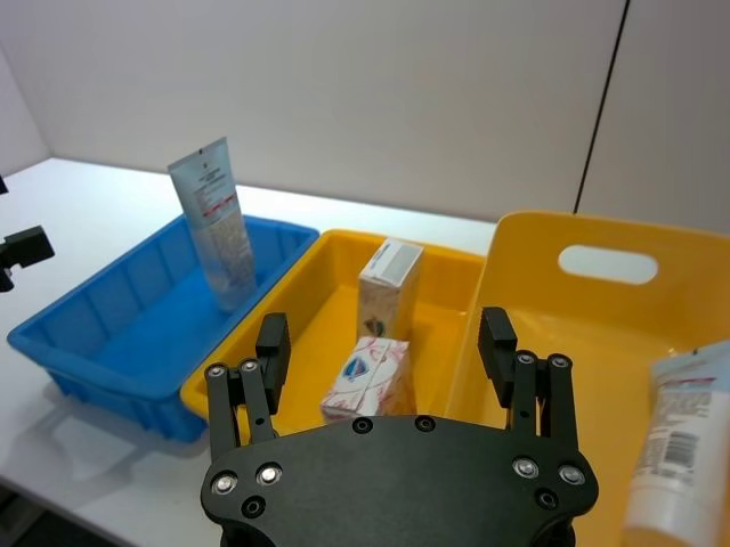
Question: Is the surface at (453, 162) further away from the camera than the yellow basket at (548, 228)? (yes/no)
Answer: Yes

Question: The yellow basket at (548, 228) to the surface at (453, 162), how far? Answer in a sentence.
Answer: The 3D distance between the yellow basket at (548, 228) and the surface at (453, 162) comes to 203 mm.

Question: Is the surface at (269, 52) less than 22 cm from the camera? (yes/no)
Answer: No

